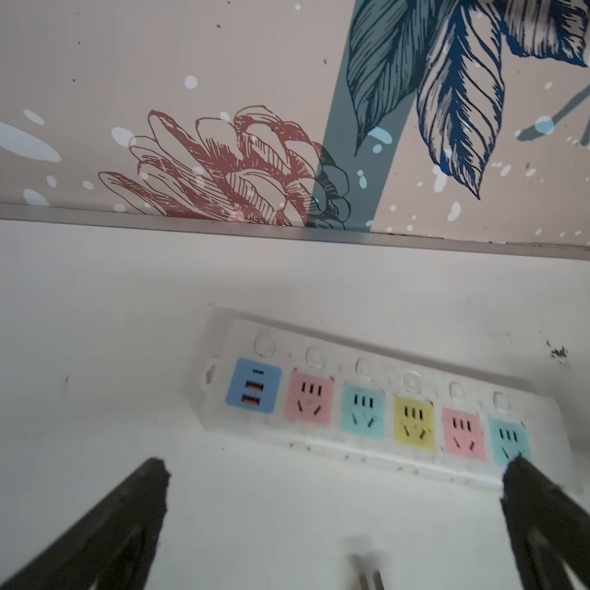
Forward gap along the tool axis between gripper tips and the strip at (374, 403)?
Around 5.5 inches.
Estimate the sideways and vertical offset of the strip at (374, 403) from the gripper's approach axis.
Right 1.4 inches and down 4.6 inches.
